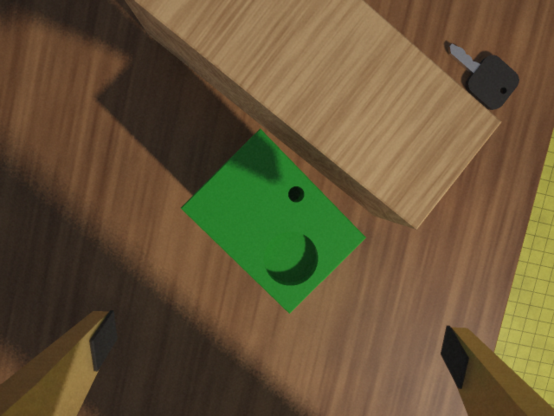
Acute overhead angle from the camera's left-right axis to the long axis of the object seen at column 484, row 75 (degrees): 38
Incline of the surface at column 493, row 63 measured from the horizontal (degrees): 0
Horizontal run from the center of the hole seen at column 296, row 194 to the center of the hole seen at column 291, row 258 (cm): 3
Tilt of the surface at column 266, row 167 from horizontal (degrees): 0
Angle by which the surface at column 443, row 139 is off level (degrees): 0
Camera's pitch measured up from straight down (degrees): 6
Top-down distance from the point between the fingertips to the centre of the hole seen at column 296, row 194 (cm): 4
